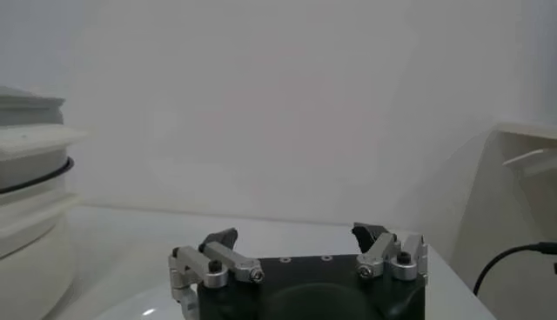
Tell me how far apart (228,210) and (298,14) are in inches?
14.90

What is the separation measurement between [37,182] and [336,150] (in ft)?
1.40

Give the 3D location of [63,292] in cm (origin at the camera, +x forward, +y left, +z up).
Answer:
(31.4, 24.0, -14.2)

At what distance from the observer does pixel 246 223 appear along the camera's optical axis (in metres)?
0.55

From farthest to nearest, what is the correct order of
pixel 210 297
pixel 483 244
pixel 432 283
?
1. pixel 483 244
2. pixel 432 283
3. pixel 210 297

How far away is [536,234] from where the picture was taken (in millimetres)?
511

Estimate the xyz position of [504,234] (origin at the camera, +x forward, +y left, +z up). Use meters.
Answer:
(0.552, -0.430, -0.137)

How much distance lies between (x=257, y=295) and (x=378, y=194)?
1.532ft

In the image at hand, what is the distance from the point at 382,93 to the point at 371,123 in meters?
0.05

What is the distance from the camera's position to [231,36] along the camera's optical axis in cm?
49.3

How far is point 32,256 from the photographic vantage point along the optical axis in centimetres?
27.0

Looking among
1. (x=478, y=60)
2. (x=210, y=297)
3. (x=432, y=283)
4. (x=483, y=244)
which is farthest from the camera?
(x=483, y=244)

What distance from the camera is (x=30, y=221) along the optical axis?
232 mm

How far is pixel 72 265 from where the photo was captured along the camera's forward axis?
1.112 feet

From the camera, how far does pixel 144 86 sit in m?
0.52

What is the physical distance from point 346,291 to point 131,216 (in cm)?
52.2

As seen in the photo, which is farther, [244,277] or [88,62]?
[88,62]

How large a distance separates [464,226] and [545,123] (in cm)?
23.0

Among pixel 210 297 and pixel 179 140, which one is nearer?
pixel 210 297

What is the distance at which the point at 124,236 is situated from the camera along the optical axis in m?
0.48

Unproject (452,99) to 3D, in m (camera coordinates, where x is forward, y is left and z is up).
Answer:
(0.503, -0.299, 0.112)

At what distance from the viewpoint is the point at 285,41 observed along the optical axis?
49.1 cm
